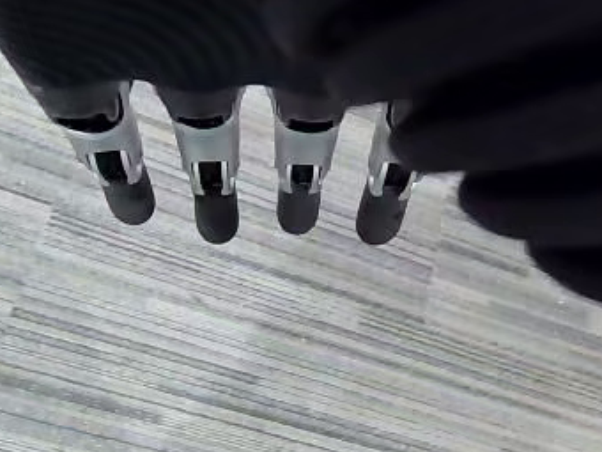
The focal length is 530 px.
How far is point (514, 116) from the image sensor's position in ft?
0.253

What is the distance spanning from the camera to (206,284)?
63.3 cm

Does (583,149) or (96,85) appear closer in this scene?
(583,149)

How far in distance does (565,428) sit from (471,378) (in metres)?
0.150

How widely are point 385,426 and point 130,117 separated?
0.576 meters

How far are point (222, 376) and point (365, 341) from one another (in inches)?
7.15

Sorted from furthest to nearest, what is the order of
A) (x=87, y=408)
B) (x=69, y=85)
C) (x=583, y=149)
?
(x=87, y=408)
(x=69, y=85)
(x=583, y=149)

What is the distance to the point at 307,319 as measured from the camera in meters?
0.649

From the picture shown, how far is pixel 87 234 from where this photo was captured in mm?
618

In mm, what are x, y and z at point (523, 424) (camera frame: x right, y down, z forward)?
(289, 257, 669)

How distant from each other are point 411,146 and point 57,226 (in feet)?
1.971

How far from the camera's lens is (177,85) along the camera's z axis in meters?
0.117

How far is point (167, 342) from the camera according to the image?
605 millimetres

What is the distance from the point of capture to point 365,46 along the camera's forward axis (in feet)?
0.255

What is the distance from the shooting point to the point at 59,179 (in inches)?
24.75

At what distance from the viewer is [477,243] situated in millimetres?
727

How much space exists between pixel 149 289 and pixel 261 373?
0.161 m

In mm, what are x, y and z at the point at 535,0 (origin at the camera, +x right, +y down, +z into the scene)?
(27, -25, 63)

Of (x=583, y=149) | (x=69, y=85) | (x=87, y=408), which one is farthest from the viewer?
(x=87, y=408)

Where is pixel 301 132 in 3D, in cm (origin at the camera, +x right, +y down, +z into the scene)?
(0.0, -2.7, 15.9)

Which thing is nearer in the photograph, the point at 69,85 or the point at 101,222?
the point at 69,85

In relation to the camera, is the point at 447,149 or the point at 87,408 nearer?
the point at 447,149
